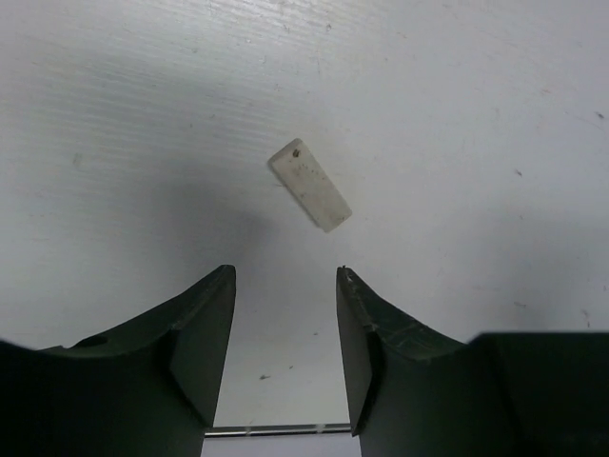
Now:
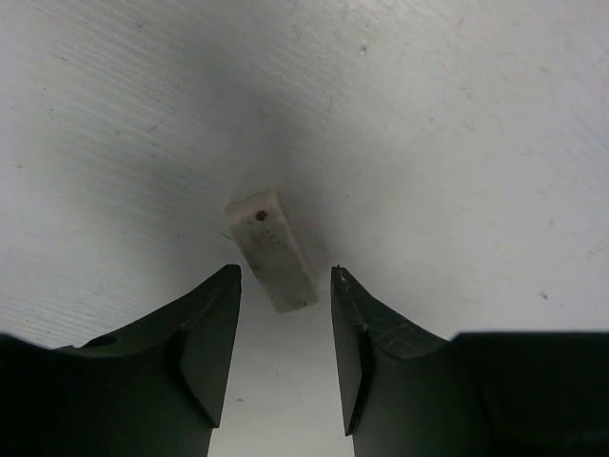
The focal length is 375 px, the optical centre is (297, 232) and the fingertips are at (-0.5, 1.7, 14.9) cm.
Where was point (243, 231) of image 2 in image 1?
[285, 169]
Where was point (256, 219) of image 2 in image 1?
[293, 157]
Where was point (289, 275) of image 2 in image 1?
[326, 196]
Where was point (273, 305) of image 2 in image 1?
[320, 225]
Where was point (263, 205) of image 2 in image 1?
[294, 146]
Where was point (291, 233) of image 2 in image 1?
[319, 163]
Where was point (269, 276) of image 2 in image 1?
[312, 201]
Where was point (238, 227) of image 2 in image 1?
[281, 166]
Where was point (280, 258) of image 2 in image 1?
[316, 184]
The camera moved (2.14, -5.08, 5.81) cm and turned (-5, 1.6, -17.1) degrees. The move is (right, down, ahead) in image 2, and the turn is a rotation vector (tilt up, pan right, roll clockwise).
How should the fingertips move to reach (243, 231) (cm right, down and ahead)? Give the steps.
Match in image 1: (285, 169)
Lens distortion: small
Corrected for the turn = (285, 169) rotated by (5, -1.6, 17.1) degrees = (299, 133)
Disparity in y = 133 - 231 = -98 px
Pixels from centre = 133 - 232 = -99 px
Depth = (focal length × move down - pixels from centre × move ahead) / disparity = (375 × (-5.08) - (-99) × 5.81) / (-98) = (-1905 - (-575.19)) / (-98) = -1329.81 / (-98) = 13.6 cm
Right of the camera = (x - centre x) × depth / focal length = (243 - 297) × 13.6 / 375 = -2.0 cm
Down from the camera = (y - centre y) × depth / focal length = (231 - 232) × 13.6 / 375 = 0.0 cm
From the fingertips = (right, down, depth) - fingertips = (-2.0, 0.0, 13.6) - (-0.5, 1.7, 14.9) = (-1.5, -1.7, -1.3) cm
Between the fingers? no
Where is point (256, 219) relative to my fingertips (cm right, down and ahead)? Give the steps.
Match in image 1: (293, 157)
Lens distortion: small
Corrected for the turn = (293, 157) rotated by (5, -1.6, 17.1) degrees = (310, 123)
Disparity in y = 123 - 219 = -96 px
Pixels from centre = 123 - 232 = -109 px
Depth = (focal length × move down - pixels from centre × move ahead) / disparity = (375 × (-5.08) - (-109) × 5.81) / (-96) = (-1905 - (-633.29)) / (-96) = -1271.71 / (-96) = 13.2 cm
Right of the camera = (x - centre x) × depth / focal length = (256 - 297) × 13.2 / 375 = -1.4 cm
Down from the camera = (y - centre y) × depth / focal length = (219 - 232) × 13.2 / 375 = -0.5 cm
From the fingertips = (right, down, depth) - fingertips = (-1.4, -0.5, 13.2) - (-0.5, 1.7, 14.9) = (-0.9, -2.2, -1.7) cm
Between the fingers? no
